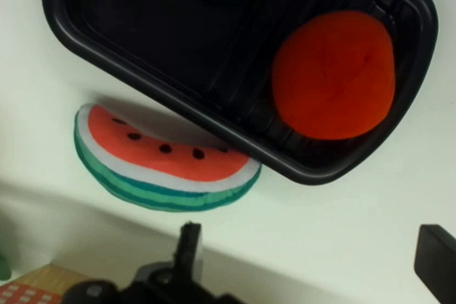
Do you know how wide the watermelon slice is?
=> 4.6 cm
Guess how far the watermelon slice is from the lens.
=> 25.8 cm
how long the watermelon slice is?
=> 11.8 cm
